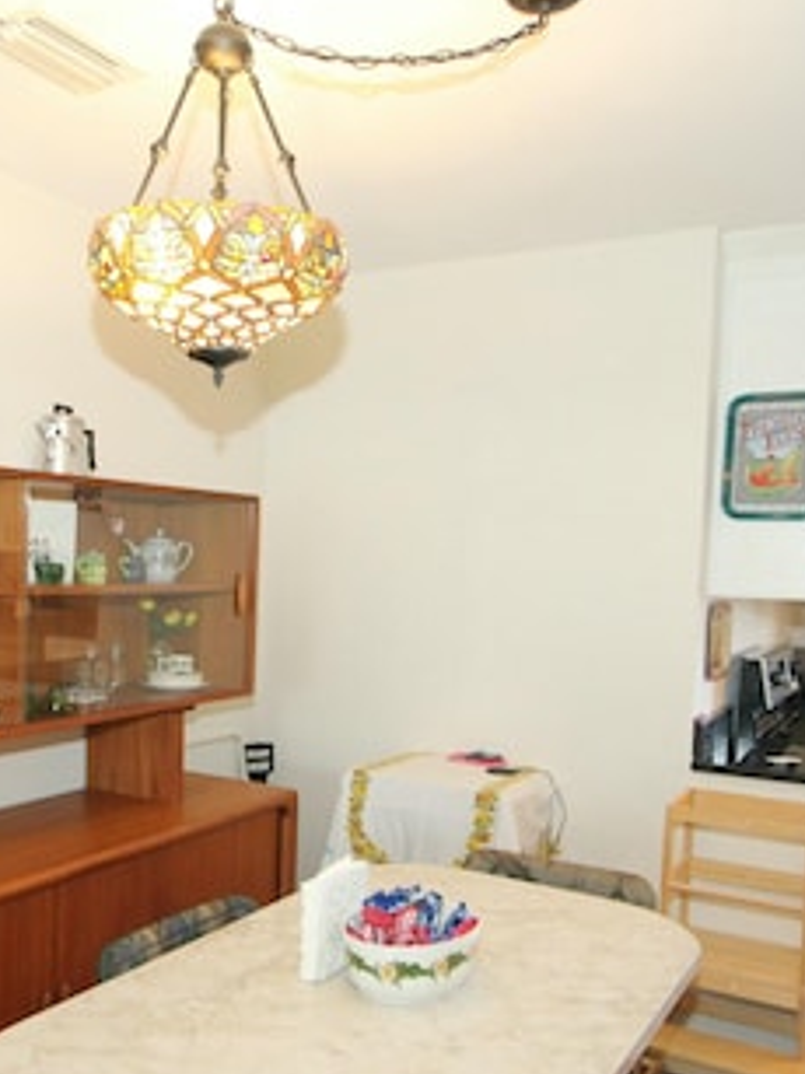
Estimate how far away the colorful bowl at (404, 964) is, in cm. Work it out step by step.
Edge pixels: (344, 959), (476, 955)
Actual size ≈ 21.5 cm
Apparent size = √((476 − 344)² + (959 − 955)²) = 132 px
Focal length ≈ 1050 px
Depth = focal length × actual size / apparent size = 1050 × 21.5 / 132 = 171.0 cm
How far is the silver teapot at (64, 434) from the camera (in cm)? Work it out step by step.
Edge pixels: (65, 403), (65, 473)
Actual size ≈ 19.0 cm
Apparent size = 473 − 403 = 70 px
Depth = focal length × actual size / apparent size = 1050 × 19.0 / 70 = 285.0 cm
